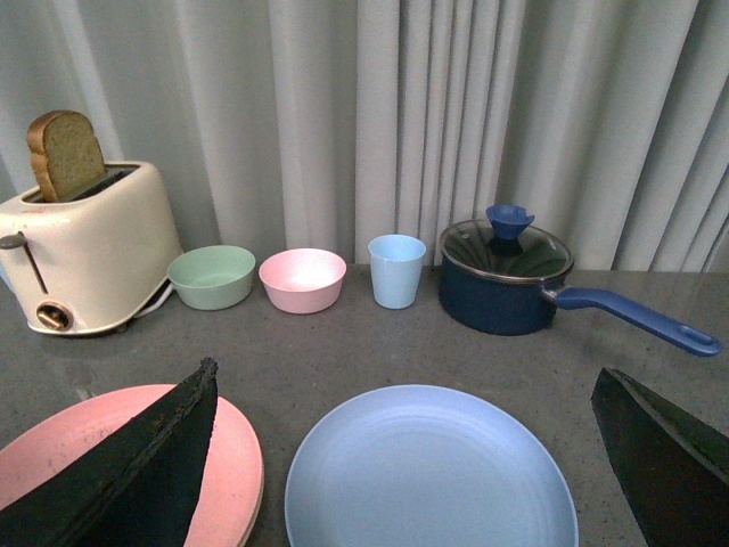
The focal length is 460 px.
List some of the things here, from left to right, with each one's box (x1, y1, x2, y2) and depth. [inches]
- pink plate: [0, 384, 263, 547], 13.9 in
- cream toaster: [0, 162, 182, 335], 19.8 in
- bread slice: [27, 111, 106, 202], 21.5 in
- green bowl: [167, 245, 256, 310], 26.5 in
- pink bowl: [259, 248, 346, 315], 26.0 in
- light blue plate: [285, 385, 579, 547], 15.6 in
- light blue cup: [368, 235, 426, 309], 25.0 in
- dark blue saucepan: [439, 205, 722, 357], 20.6 in

